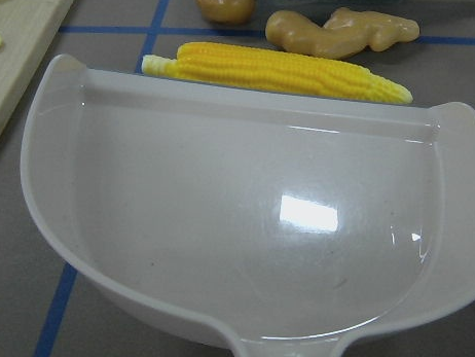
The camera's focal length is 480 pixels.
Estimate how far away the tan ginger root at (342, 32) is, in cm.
41.7
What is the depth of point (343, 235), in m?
0.245
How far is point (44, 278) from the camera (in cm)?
31.3
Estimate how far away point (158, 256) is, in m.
0.232
